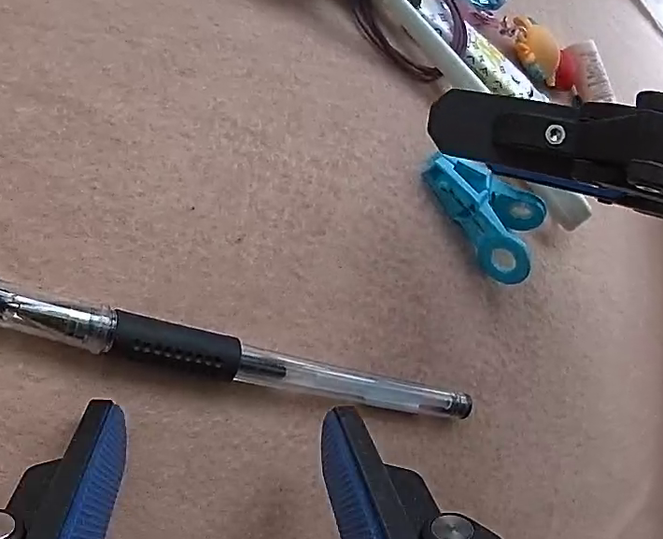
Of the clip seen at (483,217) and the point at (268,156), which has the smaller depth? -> point at (268,156)
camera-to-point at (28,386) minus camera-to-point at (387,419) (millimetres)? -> -54
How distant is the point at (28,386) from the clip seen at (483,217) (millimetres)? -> 148
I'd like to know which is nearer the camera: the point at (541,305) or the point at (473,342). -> point at (473,342)
